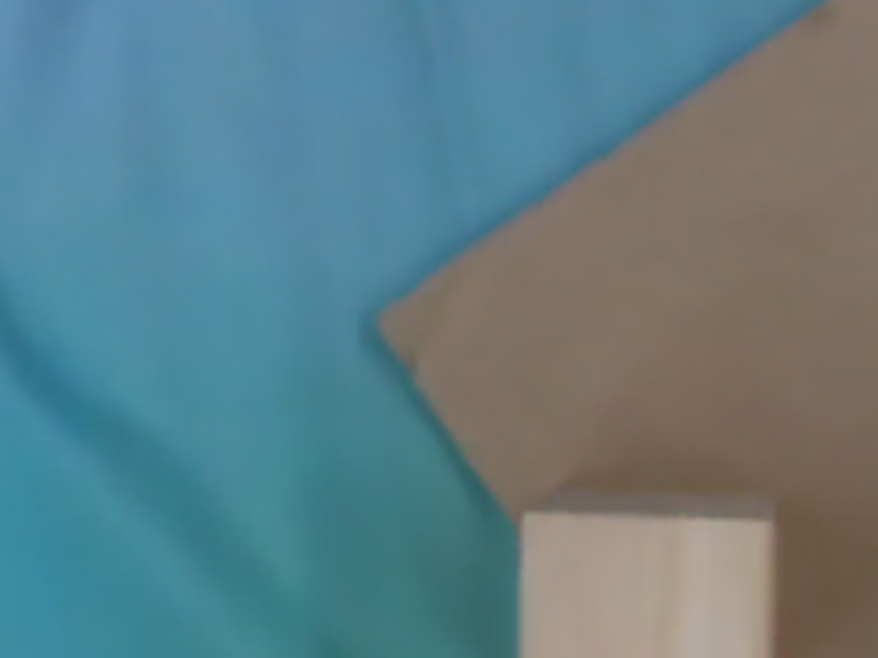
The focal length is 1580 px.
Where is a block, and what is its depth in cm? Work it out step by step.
Pixel: (648, 568)
Opposite edges: (522, 631), (771, 631)
Span in pixels = 771 − 522 = 249 px
Physical span ≈ 5.8 cm
Depth = focal length × physical span ÷ span in pixels = 1580 × 5.8 ÷ 249 = 36.8 cm
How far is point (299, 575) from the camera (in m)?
0.44
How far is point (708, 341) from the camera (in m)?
0.42
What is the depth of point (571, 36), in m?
0.42
